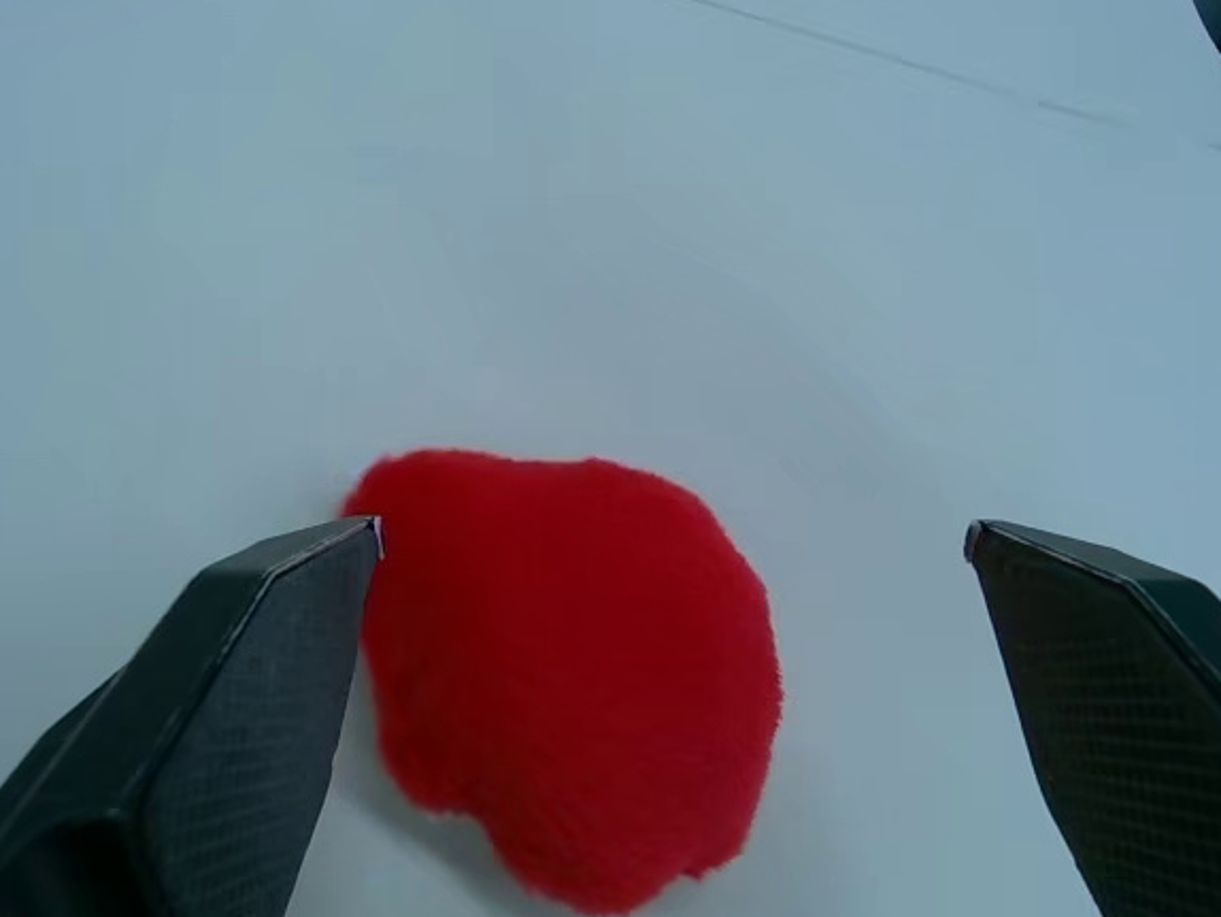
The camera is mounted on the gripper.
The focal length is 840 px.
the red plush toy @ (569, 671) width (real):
5.8 cm.
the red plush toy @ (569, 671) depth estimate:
11.2 cm.
